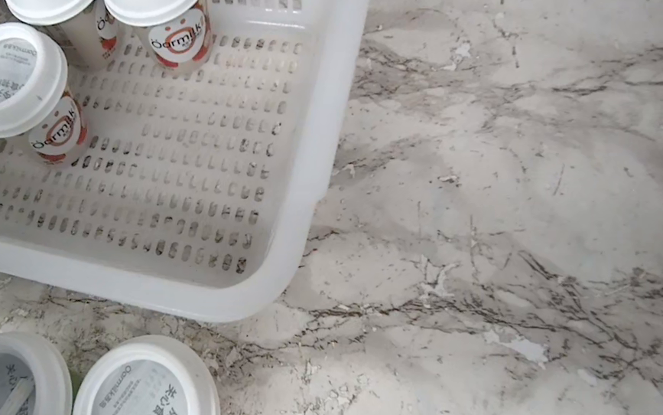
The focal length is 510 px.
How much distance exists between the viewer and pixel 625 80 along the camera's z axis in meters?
0.378

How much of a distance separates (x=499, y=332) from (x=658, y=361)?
0.076 meters

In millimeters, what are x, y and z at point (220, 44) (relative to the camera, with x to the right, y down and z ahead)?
(-88, -116, 394)

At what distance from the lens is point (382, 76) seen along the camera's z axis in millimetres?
383

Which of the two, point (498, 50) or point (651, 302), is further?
point (498, 50)

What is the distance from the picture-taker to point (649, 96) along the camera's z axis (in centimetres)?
37.3

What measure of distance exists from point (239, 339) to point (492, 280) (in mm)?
152

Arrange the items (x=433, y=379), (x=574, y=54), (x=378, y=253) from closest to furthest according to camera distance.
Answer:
1. (x=433, y=379)
2. (x=378, y=253)
3. (x=574, y=54)

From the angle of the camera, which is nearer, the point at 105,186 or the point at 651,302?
the point at 651,302

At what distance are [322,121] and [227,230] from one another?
0.119m

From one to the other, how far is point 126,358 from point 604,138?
1.010ft

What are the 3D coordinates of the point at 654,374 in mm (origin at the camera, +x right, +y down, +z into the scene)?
(162, 83, 309)

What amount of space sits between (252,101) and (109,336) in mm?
183

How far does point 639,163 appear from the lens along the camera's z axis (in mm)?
355

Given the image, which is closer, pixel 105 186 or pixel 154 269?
pixel 154 269

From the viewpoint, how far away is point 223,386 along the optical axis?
299 millimetres

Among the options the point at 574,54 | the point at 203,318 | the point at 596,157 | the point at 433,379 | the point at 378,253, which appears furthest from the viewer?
the point at 574,54

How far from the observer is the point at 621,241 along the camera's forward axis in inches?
13.27

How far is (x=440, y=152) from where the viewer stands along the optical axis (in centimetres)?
35.9

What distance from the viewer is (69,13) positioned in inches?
12.45

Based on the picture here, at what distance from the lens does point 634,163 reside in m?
0.356

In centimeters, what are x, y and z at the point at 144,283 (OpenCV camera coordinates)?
(-8.4, 3.2, 21.7)
